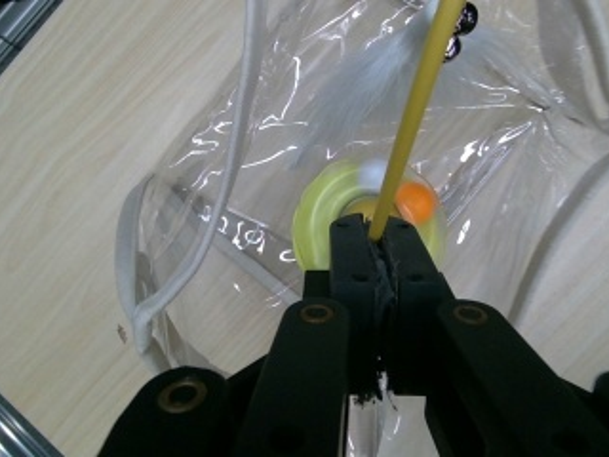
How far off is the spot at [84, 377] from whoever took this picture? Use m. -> About 0.353 m from the camera.
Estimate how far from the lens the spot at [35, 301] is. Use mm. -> 357 mm, roughly.
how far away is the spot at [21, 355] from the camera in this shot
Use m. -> Maybe 0.360 m.
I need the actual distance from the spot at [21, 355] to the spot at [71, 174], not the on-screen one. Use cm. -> Roughly 15.7 cm in a straight line.
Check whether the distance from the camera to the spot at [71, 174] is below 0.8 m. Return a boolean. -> True
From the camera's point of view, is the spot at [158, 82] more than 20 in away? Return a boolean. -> False
